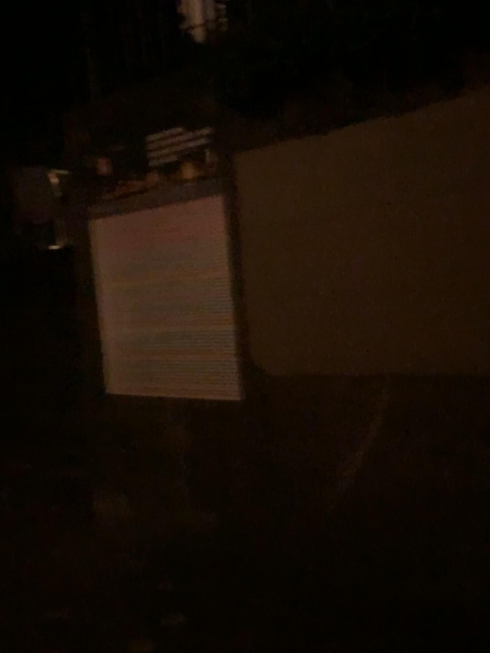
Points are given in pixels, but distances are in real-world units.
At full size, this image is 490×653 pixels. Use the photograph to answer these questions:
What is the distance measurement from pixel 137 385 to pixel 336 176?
1.42 m

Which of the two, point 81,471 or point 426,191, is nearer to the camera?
point 426,191

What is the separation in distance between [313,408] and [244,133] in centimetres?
116

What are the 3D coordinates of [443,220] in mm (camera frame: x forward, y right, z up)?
(2130, 681, 364)

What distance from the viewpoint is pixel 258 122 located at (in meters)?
2.50

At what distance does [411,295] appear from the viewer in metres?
2.23

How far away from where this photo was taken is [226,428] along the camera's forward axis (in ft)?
9.12

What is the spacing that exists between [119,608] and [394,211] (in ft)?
6.74

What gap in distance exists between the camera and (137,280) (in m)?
2.98

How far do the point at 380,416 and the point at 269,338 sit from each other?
554 millimetres

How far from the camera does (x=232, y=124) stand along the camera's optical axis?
2573 millimetres

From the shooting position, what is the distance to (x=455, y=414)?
2.18 metres

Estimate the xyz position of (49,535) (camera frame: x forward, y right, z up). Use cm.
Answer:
(359, -112, -120)

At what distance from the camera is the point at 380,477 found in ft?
7.80

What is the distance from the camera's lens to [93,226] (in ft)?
10.2

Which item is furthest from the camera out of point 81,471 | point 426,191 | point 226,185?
point 81,471

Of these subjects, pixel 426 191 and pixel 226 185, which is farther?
pixel 226 185

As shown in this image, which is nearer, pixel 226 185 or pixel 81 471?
pixel 226 185

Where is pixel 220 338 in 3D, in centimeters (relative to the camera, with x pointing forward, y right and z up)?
(275, -11, -5)

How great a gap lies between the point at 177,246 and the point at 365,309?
3.12ft

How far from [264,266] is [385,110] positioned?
0.77 metres

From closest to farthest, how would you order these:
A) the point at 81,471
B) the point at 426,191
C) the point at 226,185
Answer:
the point at 426,191
the point at 226,185
the point at 81,471

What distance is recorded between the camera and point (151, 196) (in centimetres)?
287
